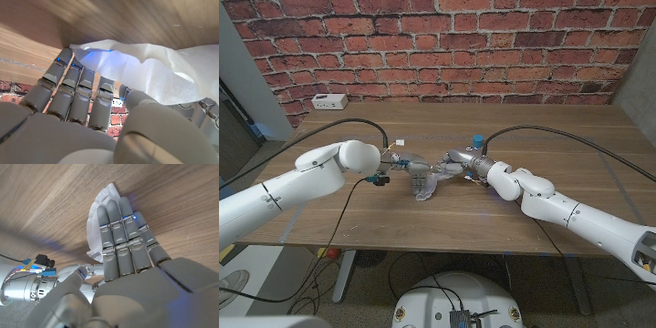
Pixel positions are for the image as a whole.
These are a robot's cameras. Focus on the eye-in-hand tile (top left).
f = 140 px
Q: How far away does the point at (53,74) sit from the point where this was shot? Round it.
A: I'd estimate 0.11 metres.
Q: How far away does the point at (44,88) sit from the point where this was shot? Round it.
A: I'd estimate 0.10 metres.
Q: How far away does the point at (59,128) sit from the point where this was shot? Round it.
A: I'd estimate 0.06 metres.
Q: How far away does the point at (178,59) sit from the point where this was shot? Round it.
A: I'd estimate 0.13 metres.
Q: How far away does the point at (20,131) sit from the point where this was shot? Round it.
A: I'd estimate 0.05 metres.
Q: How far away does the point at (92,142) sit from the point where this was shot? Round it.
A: I'd estimate 0.06 metres.
